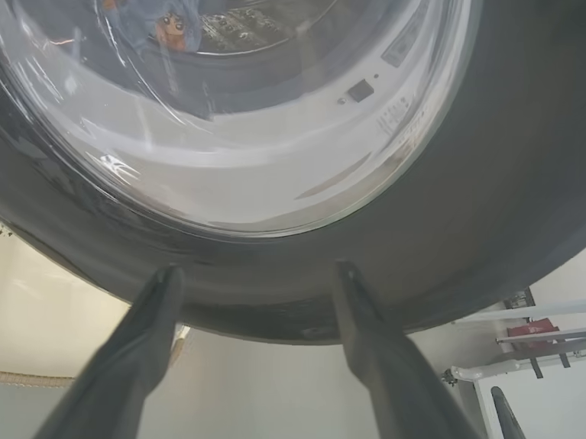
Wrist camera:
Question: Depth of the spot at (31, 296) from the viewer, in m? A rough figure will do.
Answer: 0.48 m

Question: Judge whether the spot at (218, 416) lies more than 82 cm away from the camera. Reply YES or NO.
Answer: NO

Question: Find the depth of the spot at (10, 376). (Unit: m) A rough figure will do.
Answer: 0.42 m

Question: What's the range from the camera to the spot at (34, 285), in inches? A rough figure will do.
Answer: 19 in

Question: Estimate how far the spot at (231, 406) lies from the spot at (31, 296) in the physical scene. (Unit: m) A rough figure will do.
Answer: 0.36 m

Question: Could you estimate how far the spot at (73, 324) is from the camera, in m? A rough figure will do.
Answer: 0.51 m

